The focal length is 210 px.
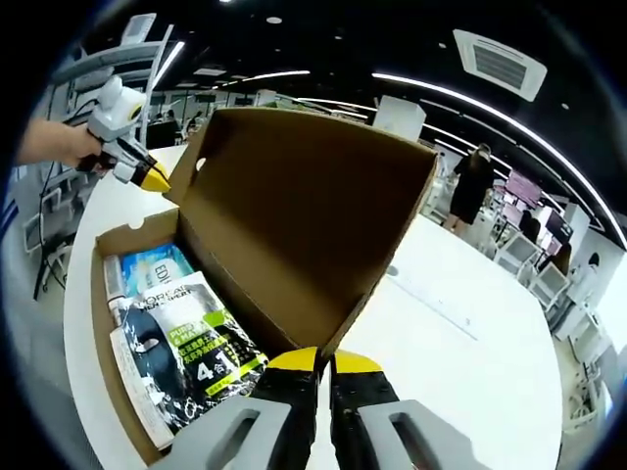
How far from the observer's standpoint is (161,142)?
170.5cm

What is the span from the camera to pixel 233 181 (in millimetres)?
195

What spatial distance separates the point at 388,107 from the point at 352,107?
118.3cm

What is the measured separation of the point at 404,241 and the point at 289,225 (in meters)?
0.500

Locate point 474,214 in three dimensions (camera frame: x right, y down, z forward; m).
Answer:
(1.942, -0.460, 2.096)

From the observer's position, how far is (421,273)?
1.488ft

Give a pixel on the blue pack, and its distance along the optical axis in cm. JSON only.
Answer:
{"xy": [147, 270], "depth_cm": 21.9}

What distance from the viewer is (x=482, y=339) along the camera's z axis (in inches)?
11.97

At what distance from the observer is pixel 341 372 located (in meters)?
0.082

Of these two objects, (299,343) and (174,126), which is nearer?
(299,343)

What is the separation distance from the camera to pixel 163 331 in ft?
0.448

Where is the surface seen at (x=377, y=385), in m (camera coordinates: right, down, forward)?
(0.023, 0.055, 0.070)

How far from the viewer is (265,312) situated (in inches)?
6.32

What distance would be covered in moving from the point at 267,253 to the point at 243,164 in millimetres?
100

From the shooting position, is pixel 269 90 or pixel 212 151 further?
pixel 269 90

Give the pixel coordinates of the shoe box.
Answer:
[98,294]

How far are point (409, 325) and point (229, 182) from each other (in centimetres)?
33.4

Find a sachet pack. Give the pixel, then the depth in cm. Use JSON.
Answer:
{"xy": [186, 352], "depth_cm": 13.3}

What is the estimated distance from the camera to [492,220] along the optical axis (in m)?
2.163

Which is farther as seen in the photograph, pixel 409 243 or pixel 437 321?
pixel 409 243
